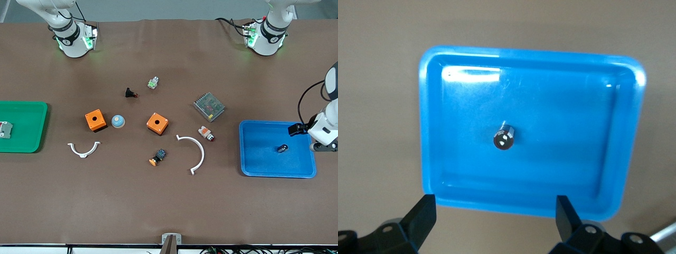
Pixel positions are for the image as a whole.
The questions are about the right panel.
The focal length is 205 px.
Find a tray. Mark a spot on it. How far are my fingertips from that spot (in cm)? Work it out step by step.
Where the fingertips would meet: at (495, 206), depth ≈ 16.4 cm
Tray: at (430, 133), depth ≈ 33.3 cm
Ahead = object depth − fingertip depth = 33.3 − 16.4 = 16.9 cm
Right of the fingertips ≈ -11.8 cm
Down from the fingertips ≈ -5.6 cm
Total distance = √(ahead² + right² + down²) = √(16.9² + (-11.8)² + (-5.6)²) = 21.4 cm
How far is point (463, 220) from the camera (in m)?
0.391
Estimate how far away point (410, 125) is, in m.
0.357
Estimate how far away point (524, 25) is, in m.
0.311
